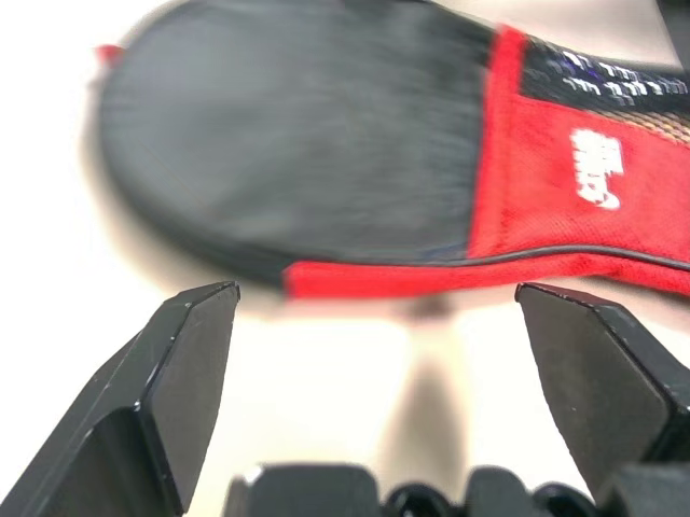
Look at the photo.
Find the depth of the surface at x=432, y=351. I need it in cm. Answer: ~12.2 cm
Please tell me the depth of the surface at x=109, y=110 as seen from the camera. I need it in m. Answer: ~0.159 m
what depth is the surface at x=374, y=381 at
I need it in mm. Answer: ~117 mm
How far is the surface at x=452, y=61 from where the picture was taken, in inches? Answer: ~7.1 in
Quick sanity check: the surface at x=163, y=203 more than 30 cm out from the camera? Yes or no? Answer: no
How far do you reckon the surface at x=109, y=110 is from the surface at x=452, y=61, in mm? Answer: ~140 mm
